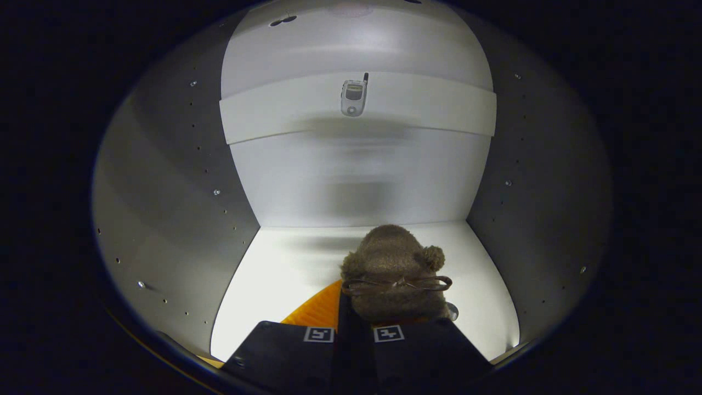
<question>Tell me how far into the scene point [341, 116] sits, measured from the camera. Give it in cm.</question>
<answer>About 16.3 cm</answer>
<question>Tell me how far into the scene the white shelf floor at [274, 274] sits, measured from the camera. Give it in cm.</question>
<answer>About 18.1 cm</answer>
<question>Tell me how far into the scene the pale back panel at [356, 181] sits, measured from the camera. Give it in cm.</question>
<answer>About 21.1 cm</answer>
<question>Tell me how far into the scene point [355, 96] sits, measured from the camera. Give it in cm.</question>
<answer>About 14.9 cm</answer>
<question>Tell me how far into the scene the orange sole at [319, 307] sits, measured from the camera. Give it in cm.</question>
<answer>About 9.6 cm</answer>
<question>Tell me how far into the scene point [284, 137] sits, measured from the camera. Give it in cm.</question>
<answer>About 17.5 cm</answer>
